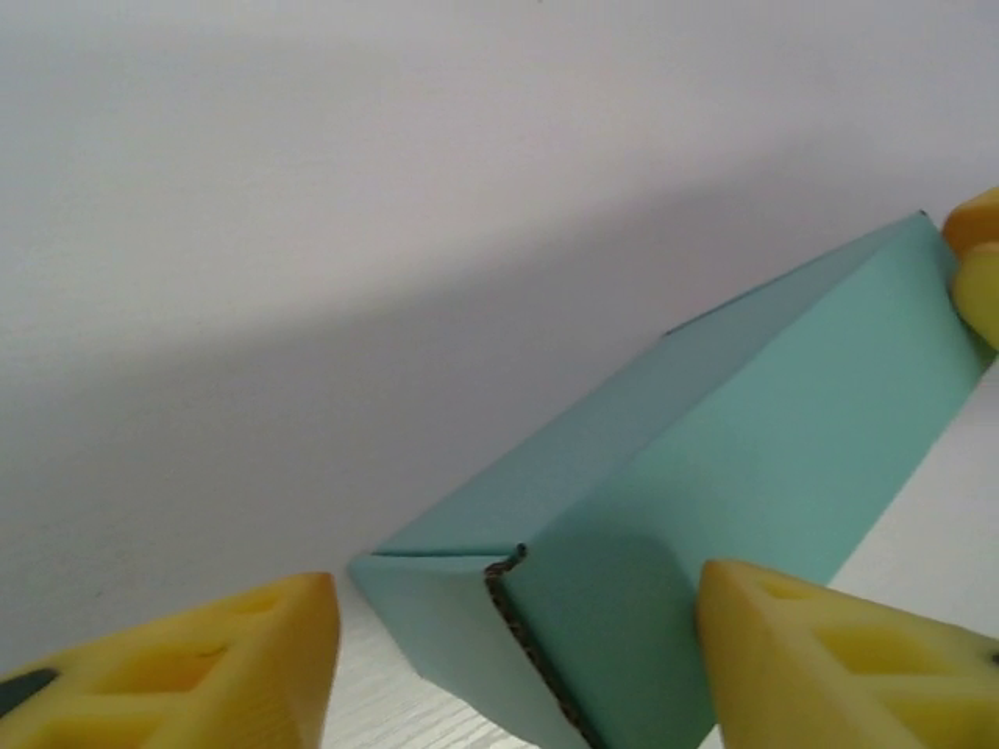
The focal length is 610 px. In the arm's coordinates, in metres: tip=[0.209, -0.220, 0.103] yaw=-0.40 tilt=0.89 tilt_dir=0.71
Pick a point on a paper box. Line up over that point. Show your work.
Paper box: pixel (757, 440)
Where the gripper would land: (506, 601)
Error right in the image ~ 0.051 m
Error up in the image ~ 0.028 m
Image right, in the arm's axes = (cos(yaw), sin(yaw)) = (cos(-0.40), sin(-0.40)) = (0.921, -0.389)
Image up, in the arm's axes = (-sin(yaw), cos(yaw)) = (0.389, 0.921)
Move = error right * image right + error up * image up = 0.051 * (0.921, -0.389) + 0.028 * (0.389, 0.921) = (0.058, 0.006) m
New position = tip + move = (0.209, -0.220) + (0.058, 0.006) = (0.267, -0.214) m
Distance to move = sqrt(0.058**2 + 0.006**2) = 0.058 m
Lined up before the move (within 0.02 m)? 0.058 >= 0.02, so no
